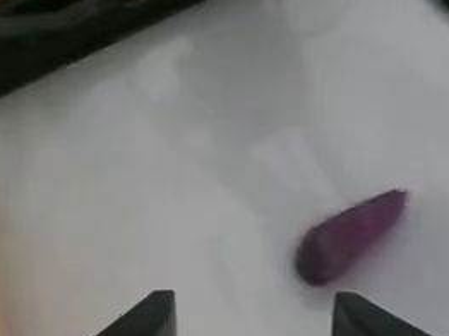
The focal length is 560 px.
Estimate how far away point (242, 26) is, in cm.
30.8
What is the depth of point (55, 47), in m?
0.324
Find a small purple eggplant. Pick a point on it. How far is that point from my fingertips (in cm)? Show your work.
Where the fingertips would meet: pixel (258, 311), depth ~ 10.9 cm
Small purple eggplant: pixel (335, 244), depth ~ 21.9 cm
Forward = object depth - fingertip depth = 21.9 - 10.9 = 11.0 cm
Right of the fingertips ~ 4.1 cm
Down from the fingertips ~ -0.8 cm
Total distance = sqrt(forward**2 + right**2 + down**2) = sqrt(11.0**2 + 4.1**2 + (-0.8)**2) = 11.8 cm
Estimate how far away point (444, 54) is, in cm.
26.6
